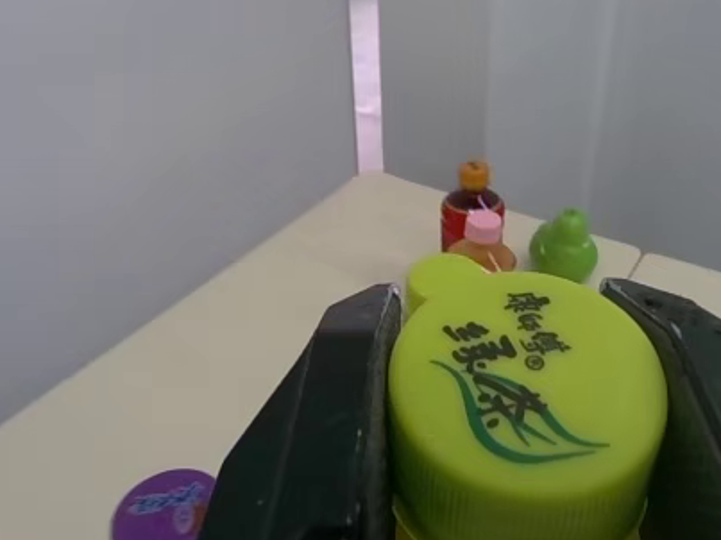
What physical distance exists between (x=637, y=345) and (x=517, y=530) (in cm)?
2.5

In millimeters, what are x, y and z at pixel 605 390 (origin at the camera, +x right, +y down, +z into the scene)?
(26, 13, 72)

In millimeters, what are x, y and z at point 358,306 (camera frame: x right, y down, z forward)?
(0, 4, 86)

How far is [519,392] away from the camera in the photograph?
0.073 m

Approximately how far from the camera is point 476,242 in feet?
1.927

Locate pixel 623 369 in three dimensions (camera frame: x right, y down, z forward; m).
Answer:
(0.028, 0.011, 0.074)

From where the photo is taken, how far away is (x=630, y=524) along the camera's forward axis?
71 millimetres

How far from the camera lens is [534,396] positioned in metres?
0.072

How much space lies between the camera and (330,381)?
0.071m

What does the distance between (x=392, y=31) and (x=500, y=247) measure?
50.3 centimetres

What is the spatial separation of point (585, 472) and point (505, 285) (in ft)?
0.090

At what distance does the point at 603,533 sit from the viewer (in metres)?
0.068

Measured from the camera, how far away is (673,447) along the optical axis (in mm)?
68

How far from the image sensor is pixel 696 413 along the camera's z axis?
0.212 ft

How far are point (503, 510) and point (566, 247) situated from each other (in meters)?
0.617

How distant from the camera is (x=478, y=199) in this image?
24.29 inches
